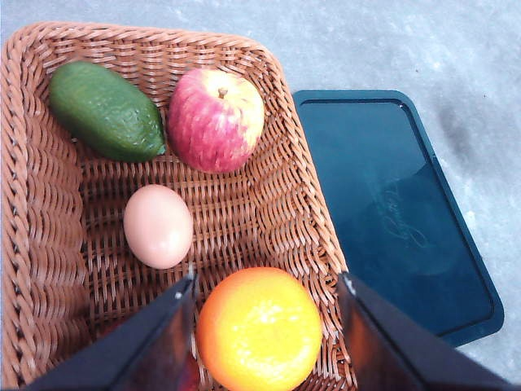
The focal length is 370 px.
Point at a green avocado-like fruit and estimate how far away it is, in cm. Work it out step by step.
Position in the image: (106, 109)
Edges: (87, 145), (128, 81)
Size in pixels = sqrt((128 - 87)**2 + (145 - 81)**2) = 76 px
Real size ~ 5.4 cm
Depth = focal length * real size / size in pixels = 370 * 5.4 / 76 = 26.3 cm
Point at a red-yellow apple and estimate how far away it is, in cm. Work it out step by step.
Position in the image: (216, 118)
Edges: (200, 170), (228, 72)
Size in pixels = sqrt((228 - 200)**2 + (170 - 72)**2) = 102 px
Real size ~ 7.6 cm
Depth = focal length * real size / size in pixels = 370 * 7.6 / 102 = 27.6 cm
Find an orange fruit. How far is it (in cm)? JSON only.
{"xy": [259, 330], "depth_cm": 21.2}
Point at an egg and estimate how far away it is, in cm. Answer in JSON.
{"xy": [157, 226], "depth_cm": 23.8}
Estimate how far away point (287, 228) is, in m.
0.284
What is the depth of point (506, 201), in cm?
43.5
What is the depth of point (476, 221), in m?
0.406
